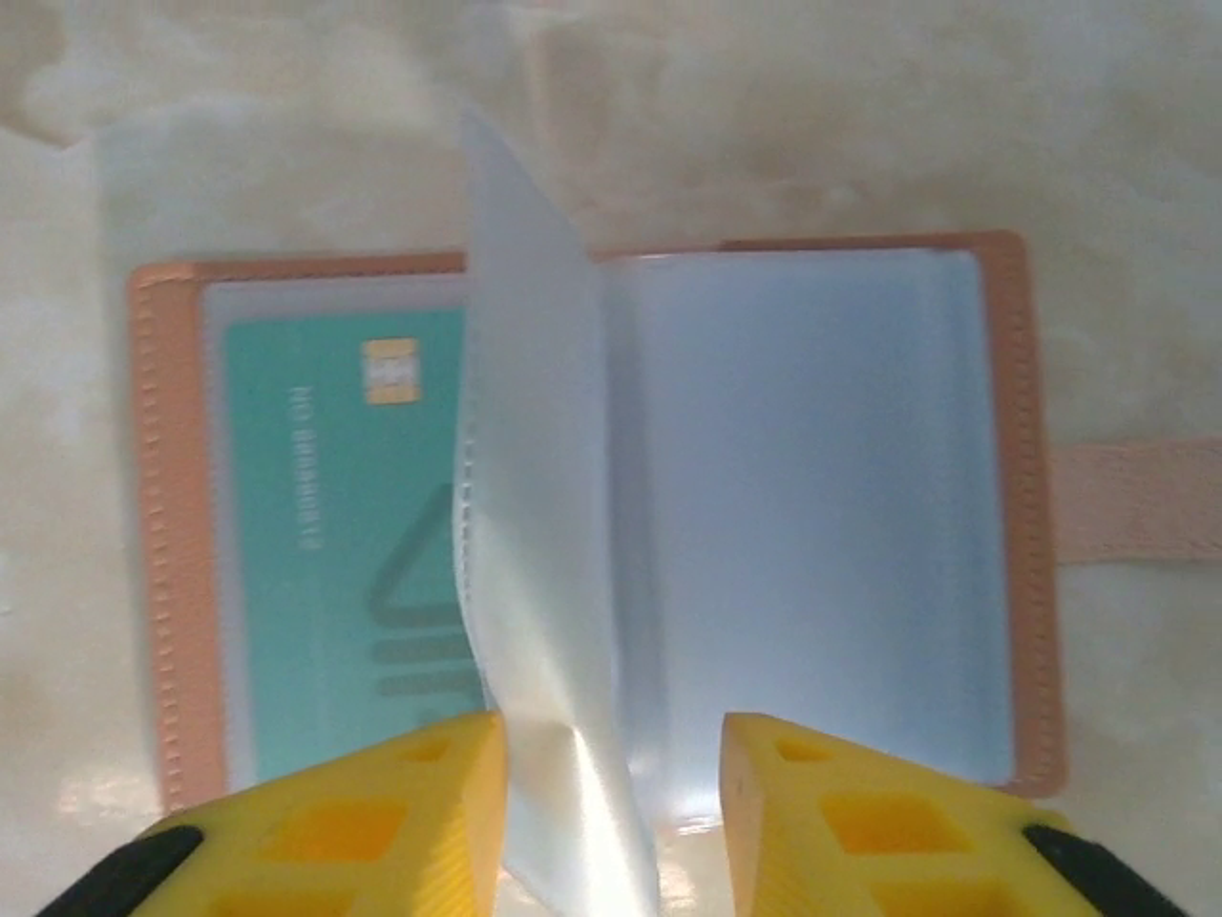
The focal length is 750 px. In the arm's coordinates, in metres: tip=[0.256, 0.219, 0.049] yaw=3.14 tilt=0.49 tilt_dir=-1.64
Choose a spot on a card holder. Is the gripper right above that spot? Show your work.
Card holder: pixel (1016, 480)
Spot straight below the gripper: (607, 683)
Error right in the image: about 0.076 m
Error up in the image: about 0.034 m
Image right, in the arm's axes = (cos(yaw), sin(yaw)) = (cos(3.14), sin(3.14)) = (-1.000, 0.002)
Image up, in the arm's axes = (-sin(yaw), cos(yaw)) = (-0.002, -1.000)
Move = error right * image right + error up * image up = 0.076 * (-1.000, 0.002) + 0.034 * (-0.002, -1.000) = (-0.076, -0.034) m
Target = tip + move = (0.256, 0.219) + (-0.076, -0.034) = (0.180, 0.185) m
Distance to move = sqrt((-0.076)^2 + (-0.034)^2) = 0.083 m
Lined up (within 0.02 m)? 0.083 >= 0.02, so no
